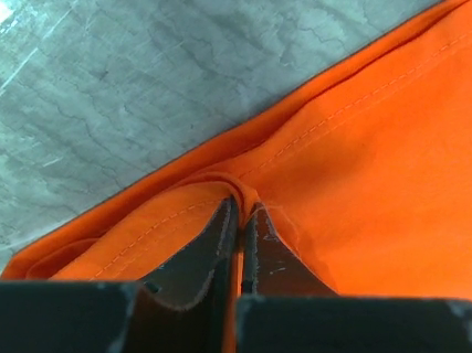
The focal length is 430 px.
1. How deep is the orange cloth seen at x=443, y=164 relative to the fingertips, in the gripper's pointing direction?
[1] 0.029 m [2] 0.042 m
[2] 0.042 m
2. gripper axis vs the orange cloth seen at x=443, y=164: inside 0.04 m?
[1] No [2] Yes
[1] No
